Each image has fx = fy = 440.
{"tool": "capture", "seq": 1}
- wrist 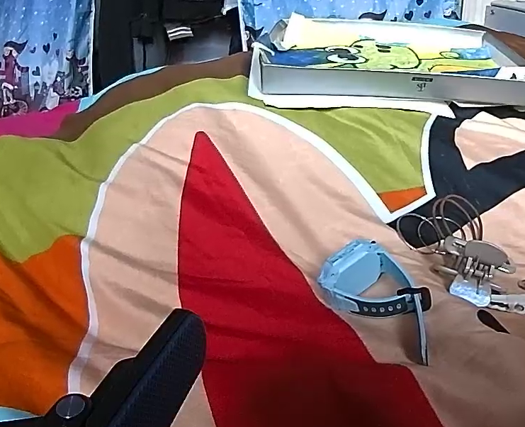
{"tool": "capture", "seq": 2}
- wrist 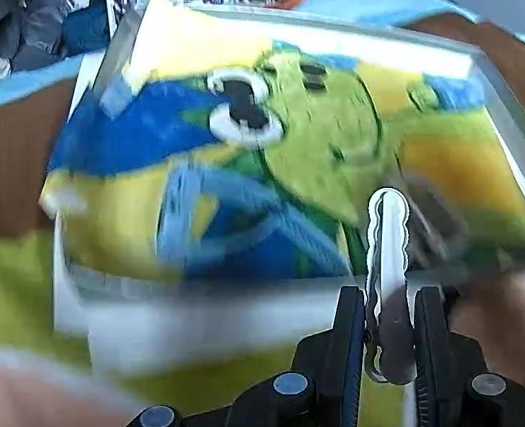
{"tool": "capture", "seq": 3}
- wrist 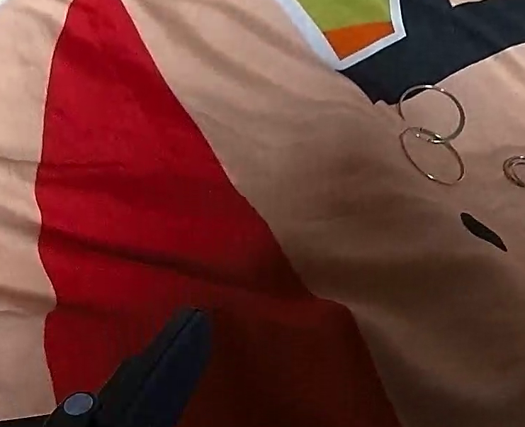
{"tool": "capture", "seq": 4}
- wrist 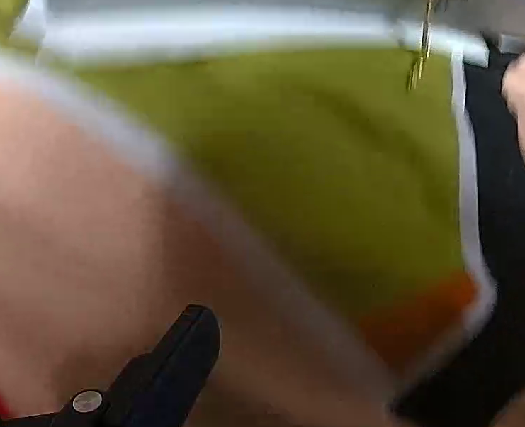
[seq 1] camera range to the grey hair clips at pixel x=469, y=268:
30.0 cm
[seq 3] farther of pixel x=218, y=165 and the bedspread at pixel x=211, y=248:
pixel x=218, y=165
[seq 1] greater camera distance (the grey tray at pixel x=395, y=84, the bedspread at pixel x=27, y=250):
the grey tray
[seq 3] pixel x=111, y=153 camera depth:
22.2 cm
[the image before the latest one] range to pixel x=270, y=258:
18.9 cm
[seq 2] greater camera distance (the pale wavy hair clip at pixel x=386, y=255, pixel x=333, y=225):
pixel x=333, y=225
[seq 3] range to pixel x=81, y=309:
16.7 cm
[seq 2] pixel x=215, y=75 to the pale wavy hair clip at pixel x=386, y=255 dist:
25.5 cm
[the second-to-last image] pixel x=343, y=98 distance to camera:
24.6 cm
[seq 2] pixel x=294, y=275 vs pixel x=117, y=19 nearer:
pixel x=294, y=275
